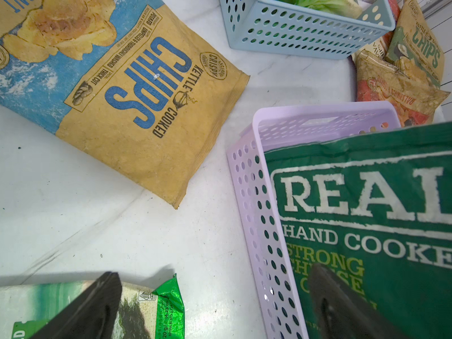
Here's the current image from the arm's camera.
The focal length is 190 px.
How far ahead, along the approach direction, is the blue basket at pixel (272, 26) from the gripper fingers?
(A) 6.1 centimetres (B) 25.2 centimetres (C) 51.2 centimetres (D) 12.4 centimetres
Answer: (B)
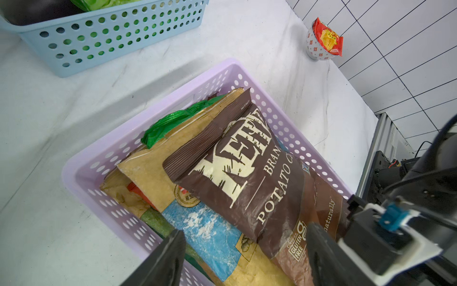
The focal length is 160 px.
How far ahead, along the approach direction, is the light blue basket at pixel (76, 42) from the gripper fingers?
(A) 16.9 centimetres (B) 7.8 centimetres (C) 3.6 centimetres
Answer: (A)
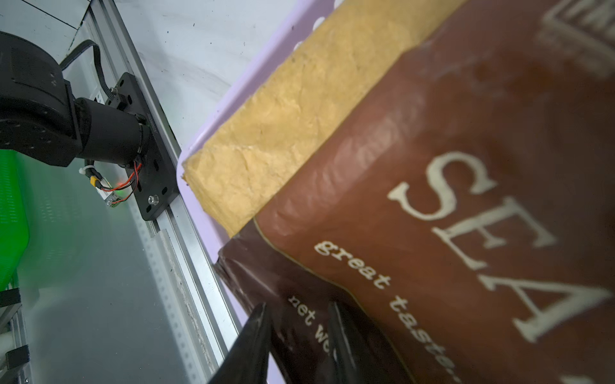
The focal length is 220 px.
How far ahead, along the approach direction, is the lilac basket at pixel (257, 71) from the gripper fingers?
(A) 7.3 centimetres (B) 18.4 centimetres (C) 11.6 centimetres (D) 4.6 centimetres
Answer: (A)
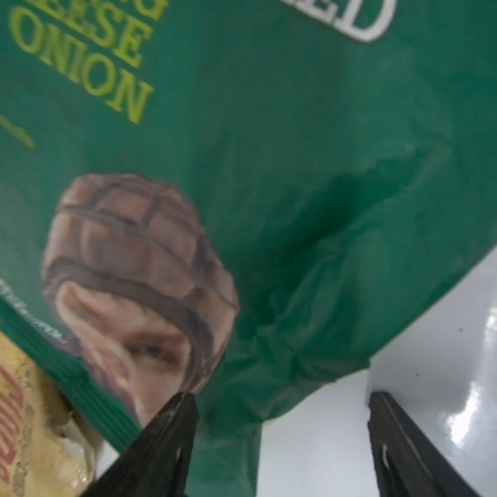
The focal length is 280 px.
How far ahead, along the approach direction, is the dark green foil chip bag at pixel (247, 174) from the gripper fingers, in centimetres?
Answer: 1.3 centimetres
